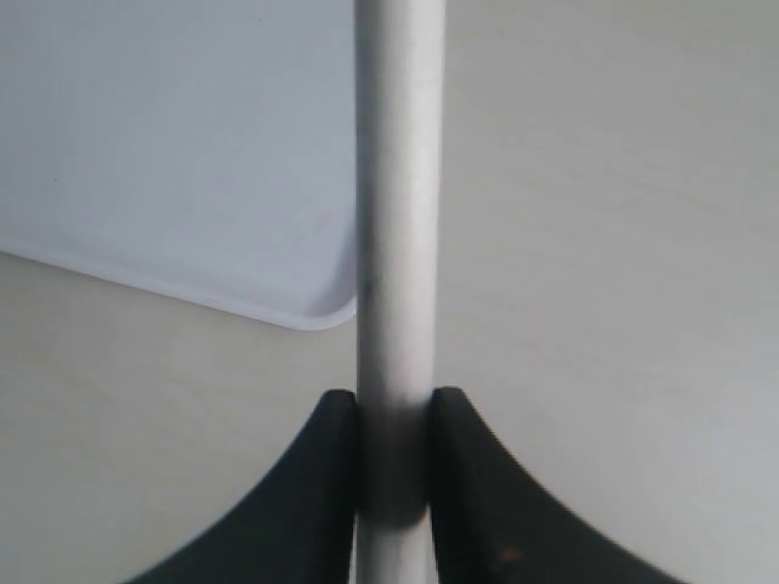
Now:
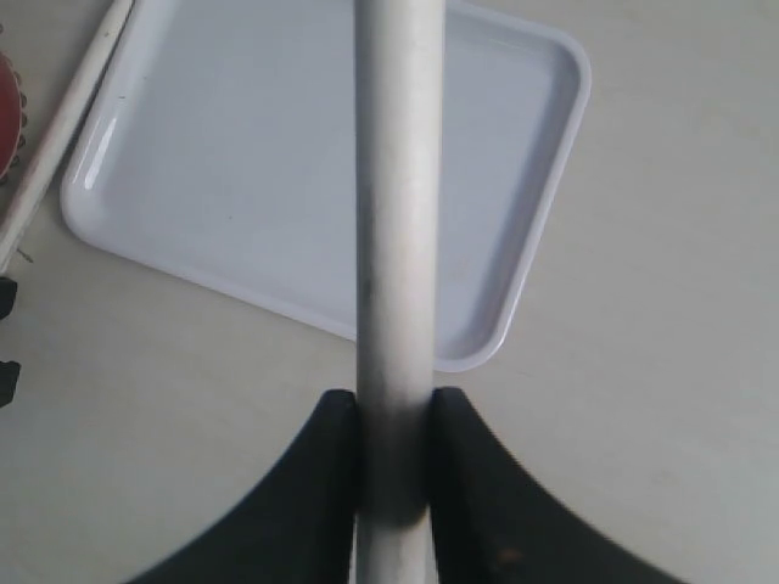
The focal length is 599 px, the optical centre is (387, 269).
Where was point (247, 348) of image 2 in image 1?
[84, 326]
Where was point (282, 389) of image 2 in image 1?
[129, 369]
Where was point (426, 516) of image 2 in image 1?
on the gripper
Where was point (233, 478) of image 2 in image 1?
[75, 474]
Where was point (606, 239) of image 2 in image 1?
[466, 184]
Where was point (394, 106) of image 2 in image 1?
moved
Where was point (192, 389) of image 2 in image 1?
[20, 379]
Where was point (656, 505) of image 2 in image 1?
[530, 446]
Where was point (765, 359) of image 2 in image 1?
[620, 292]
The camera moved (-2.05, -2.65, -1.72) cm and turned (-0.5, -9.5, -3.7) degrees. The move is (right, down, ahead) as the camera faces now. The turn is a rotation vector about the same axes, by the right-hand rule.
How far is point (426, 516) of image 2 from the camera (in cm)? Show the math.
Same point in image 1: it moves with the camera, so can't triangulate
Depth by eye ≈ 10.9 cm
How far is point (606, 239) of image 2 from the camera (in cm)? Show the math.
Same point in image 1: (466, 184)
Lens distortion: small
Without the rotation = (466, 184) rotated by (0.5, 9.5, 3.7) degrees = (576, 184)
Disparity in y = 184 - 239 = -55 px
Pixels from centre = 184 - 269 = -85 px
Depth = (focal length · move down - pixels from centre · move ahead) / disparity = (599 · (-2.65) - (-85) · (-1.72)) / (-55) = (-1587.35 - 146.2) / (-55) = -1733.55 / (-55) = 31.5 cm
